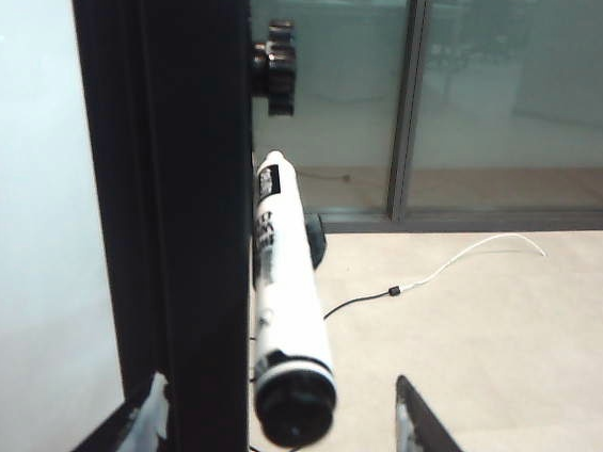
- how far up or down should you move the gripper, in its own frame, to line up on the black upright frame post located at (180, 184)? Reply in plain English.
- It's 25 mm up in the gripper's frame.
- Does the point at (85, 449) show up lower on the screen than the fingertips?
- Yes.
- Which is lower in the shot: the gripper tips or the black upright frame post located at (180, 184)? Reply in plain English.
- The gripper tips are lower in the shot.
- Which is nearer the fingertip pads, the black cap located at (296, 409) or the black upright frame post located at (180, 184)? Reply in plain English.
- The black cap sits closer.
